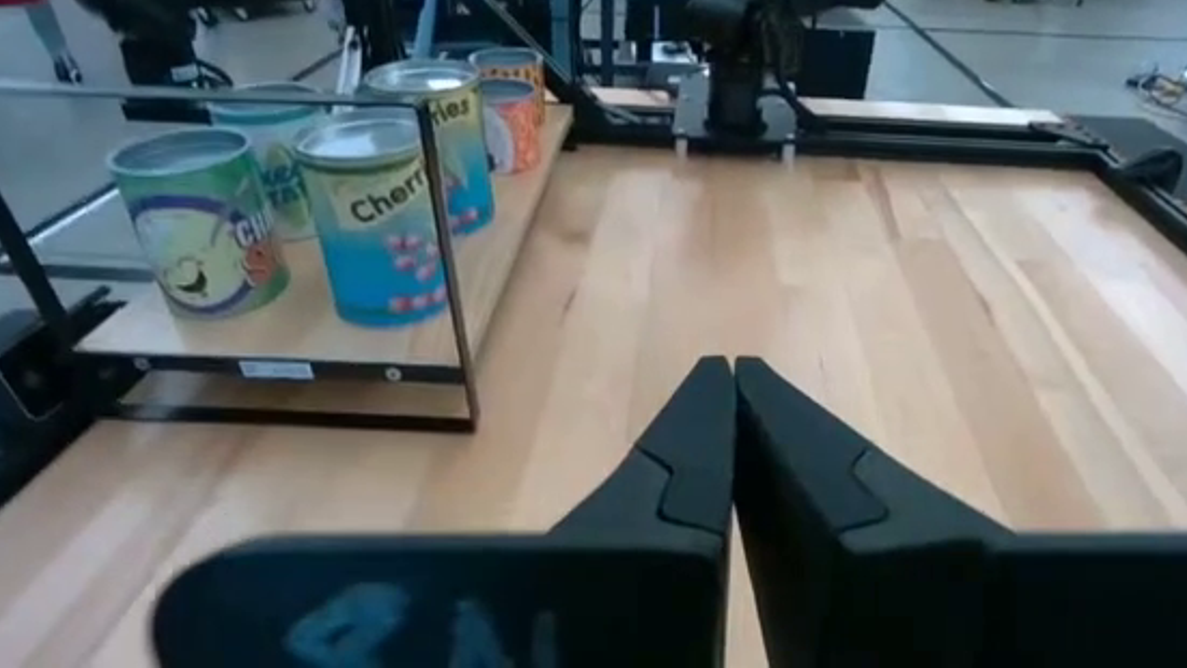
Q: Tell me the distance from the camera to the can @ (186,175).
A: 33.6 cm or so.
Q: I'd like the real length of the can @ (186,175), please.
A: It measures roughly 10.1 cm.
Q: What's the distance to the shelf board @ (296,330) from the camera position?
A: Roughly 36.9 cm from the viewpoint.
